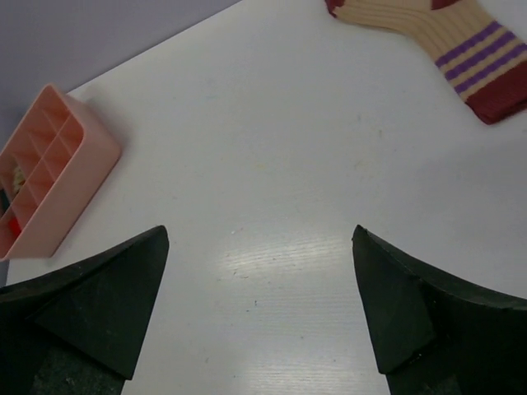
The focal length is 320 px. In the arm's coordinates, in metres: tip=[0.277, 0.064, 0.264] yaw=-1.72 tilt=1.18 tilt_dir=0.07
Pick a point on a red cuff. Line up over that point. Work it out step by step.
Red cuff: pixel (502, 99)
Spot straight below the gripper: (373, 262)
Gap right in the picture ~ 0.146 m
Gap up in the picture ~ 0.161 m
Picture right, in the arm's axes = (cos(yaw), sin(yaw)) = (cos(-1.72), sin(-1.72)) = (-0.149, -0.989)
Picture up, in the arm's axes = (-sin(yaw), cos(yaw)) = (0.989, -0.149)
Move = gap right * picture right + gap up * picture up = 0.146 * (-0.149, -0.989) + 0.161 * (0.989, -0.149) = (0.137, -0.168) m
Target = tip + move = (0.277, 0.064) + (0.137, -0.168) = (0.414, -0.104) m
Length of the move = sqrt(0.137**2 + (-0.168)**2) = 0.217 m
Already lined up (within 0.02 m)? 0.217 >= 0.02, so no
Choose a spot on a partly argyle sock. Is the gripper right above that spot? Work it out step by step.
Partly argyle sock: pixel (480, 55)
Spot straight below the gripper: (373, 262)
Gap right in the picture ~ 0.134 m
Gap up in the picture ~ 0.220 m
Picture right, in the arm's axes = (cos(yaw), sin(yaw)) = (cos(-1.72), sin(-1.72)) = (-0.149, -0.989)
Picture up, in the arm's axes = (-sin(yaw), cos(yaw)) = (0.989, -0.149)
Move = gap right * picture right + gap up * picture up = 0.134 * (-0.149, -0.989) + 0.220 * (0.989, -0.149) = (0.198, -0.165) m
Target = tip + move = (0.277, 0.064) + (0.198, -0.165) = (0.475, -0.101) m
Length of the move = sqrt(0.198**2 + (-0.165)**2) = 0.258 m
Lined up (within 0.02 m)? 0.258 >= 0.02, so no
